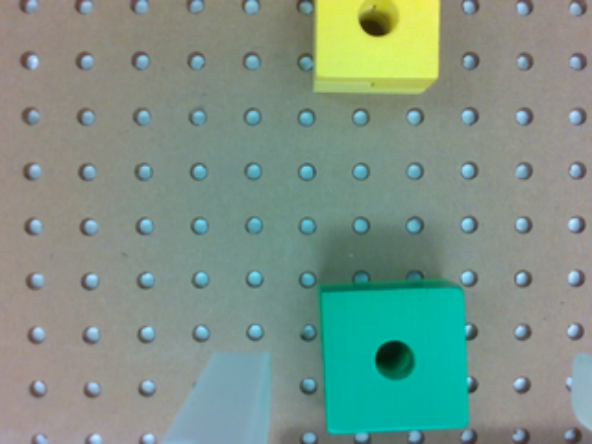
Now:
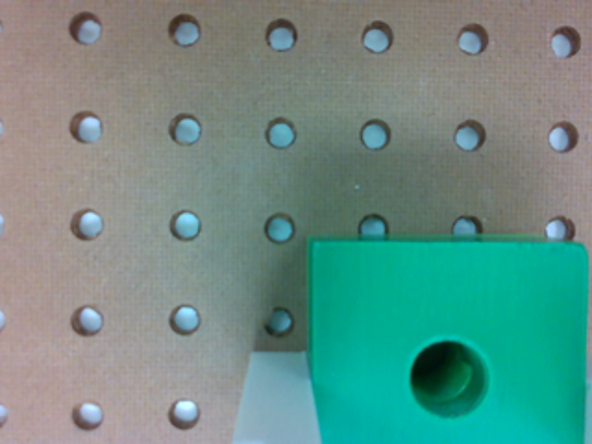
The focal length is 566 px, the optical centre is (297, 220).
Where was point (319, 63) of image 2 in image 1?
[328, 187]
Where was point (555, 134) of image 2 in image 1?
[465, 222]
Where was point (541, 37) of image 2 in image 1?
[454, 169]
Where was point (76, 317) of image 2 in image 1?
[194, 331]
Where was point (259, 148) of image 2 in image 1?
[295, 235]
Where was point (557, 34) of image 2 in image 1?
[466, 165]
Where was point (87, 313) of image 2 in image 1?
[200, 328]
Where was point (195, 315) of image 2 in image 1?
[260, 329]
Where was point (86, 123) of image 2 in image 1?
[198, 222]
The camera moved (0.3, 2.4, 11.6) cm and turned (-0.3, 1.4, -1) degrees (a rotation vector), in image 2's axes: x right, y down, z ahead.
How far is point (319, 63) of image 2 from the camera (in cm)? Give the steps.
Same point in image 1: (328, 187)
Lens distortion: small
Corrected for the turn = (328, 187) rotated by (0.3, -1.4, 1) degrees = (315, 184)
Parallax in y = 184 - 63 = 121 px
Pixels from centre = 184 - 220 = -36 px
Depth = (focal length * move down - pixels from centre * move ahead) / parallax = (566 * 2.4 - (-36) * 11.6) / 121 = (1358.4 - (-417.6)) / 121 = 1776 / 121 = 14.7 cm
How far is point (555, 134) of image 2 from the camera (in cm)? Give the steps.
Same point in image 1: (465, 222)
Lens distortion: small
Corrected for the turn = (465, 222) rotated by (0.3, -1.4, 1) degrees = (450, 222)
Parallax in x = 450 - 555 = -105 px
Pixels from centre = 450 - 297 = 153 px
Depth = (focal length * move right - pixels from centre * move ahead) / parallax = (566 * 0.3 - 153 * 11.6) / (-105) = (169.8 - 1774.8) / (-105) = -1605 / (-105) = 15.3 cm
